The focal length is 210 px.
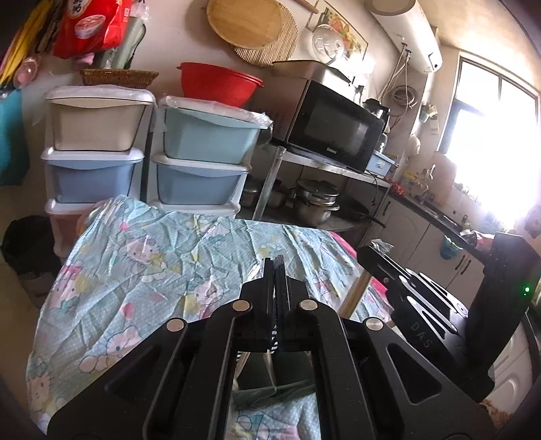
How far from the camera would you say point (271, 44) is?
718mm

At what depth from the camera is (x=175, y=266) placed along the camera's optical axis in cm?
36.8

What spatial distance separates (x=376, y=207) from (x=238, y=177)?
123.3cm

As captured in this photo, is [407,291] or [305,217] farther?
[305,217]

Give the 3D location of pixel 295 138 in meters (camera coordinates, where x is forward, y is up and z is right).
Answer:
(0.704, 0.275, 0.092)

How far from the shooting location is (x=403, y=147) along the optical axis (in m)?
1.519

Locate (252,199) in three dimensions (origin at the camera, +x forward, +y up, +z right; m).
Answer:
(1.016, 0.079, -0.087)

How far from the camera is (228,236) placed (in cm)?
51.5

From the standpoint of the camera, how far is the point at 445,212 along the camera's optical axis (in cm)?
146.3

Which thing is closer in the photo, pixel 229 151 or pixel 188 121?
pixel 188 121

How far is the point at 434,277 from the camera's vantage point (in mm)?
1143

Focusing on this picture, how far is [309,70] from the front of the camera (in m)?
0.632

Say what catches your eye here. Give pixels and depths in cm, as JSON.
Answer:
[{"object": "basket", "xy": [267, 379], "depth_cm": 15.2}, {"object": "blue cartoon-print cloth", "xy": [142, 271], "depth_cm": 32.2}]

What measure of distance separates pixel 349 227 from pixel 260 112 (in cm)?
90.4

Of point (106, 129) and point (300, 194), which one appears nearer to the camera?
point (106, 129)

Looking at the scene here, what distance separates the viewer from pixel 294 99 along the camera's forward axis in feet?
2.182

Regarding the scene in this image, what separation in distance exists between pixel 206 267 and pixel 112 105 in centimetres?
45.7

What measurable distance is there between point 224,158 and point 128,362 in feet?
2.076
